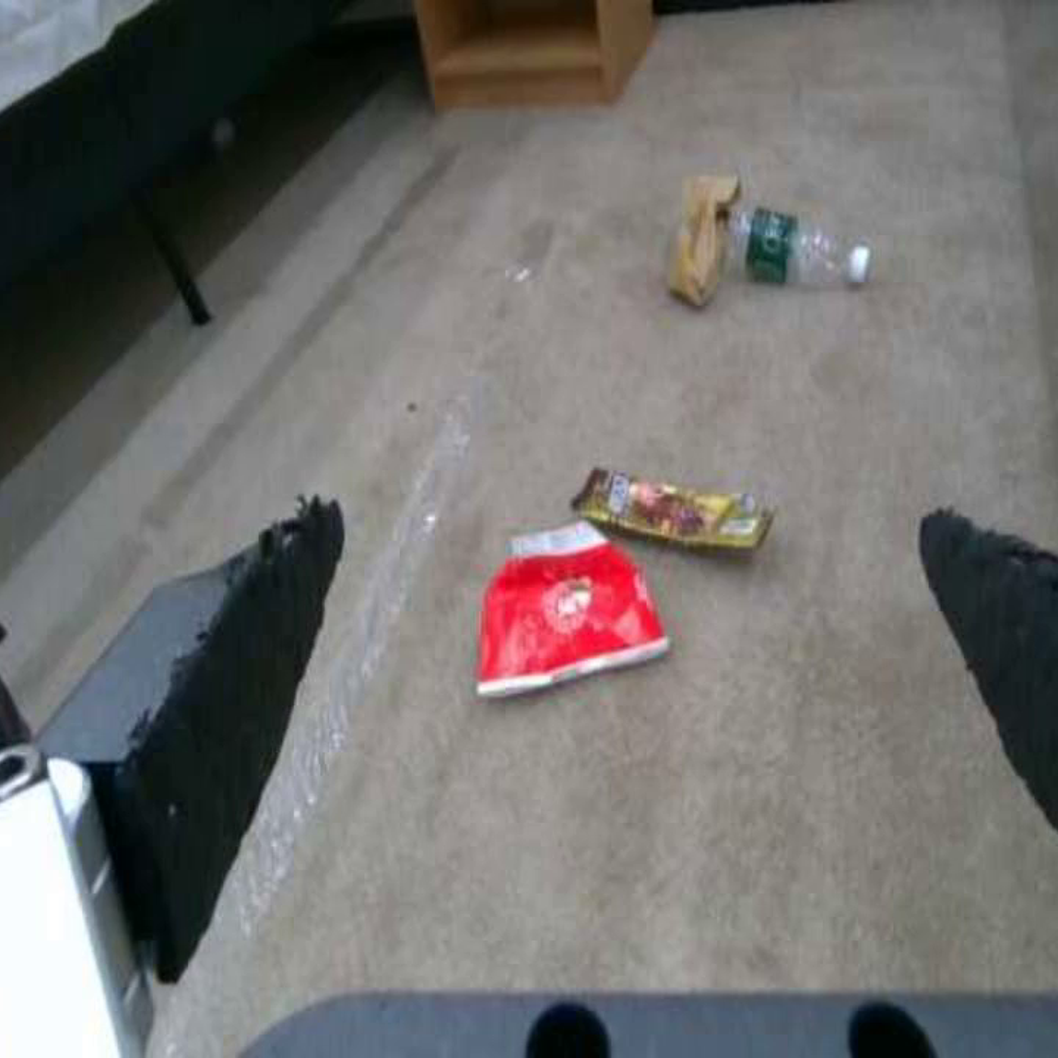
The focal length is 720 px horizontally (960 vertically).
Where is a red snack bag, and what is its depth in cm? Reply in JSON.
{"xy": [569, 607], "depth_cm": 63.2}
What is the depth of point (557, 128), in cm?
135.9
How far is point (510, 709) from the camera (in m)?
0.62
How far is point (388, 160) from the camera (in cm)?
140.3
